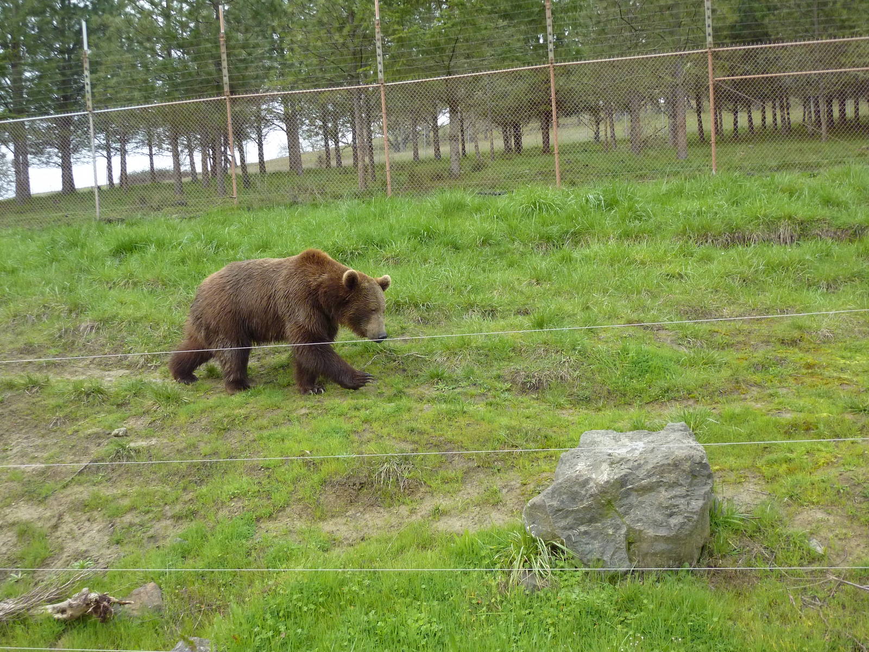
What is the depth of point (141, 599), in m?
4.107
